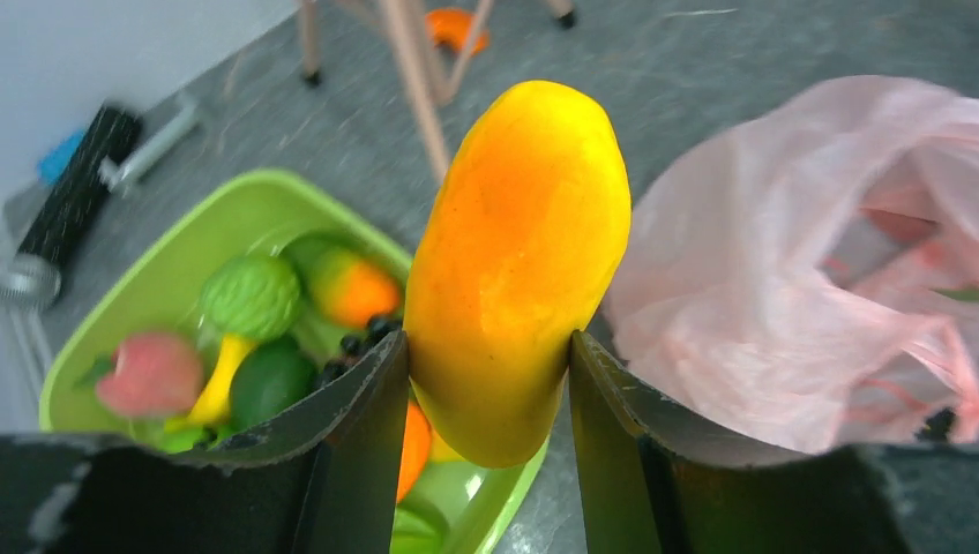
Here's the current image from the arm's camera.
Measured across, the mango at (520, 254) comes to 50 millimetres.
The distance from the camera to the bowl at (248, 208) is 443 millimetres.
The actual distance between the mango at (520, 254) and the bag at (797, 277) is close to 198 millimetres.
Looking through the camera, the mango at (520, 254) is about 123 millimetres away.
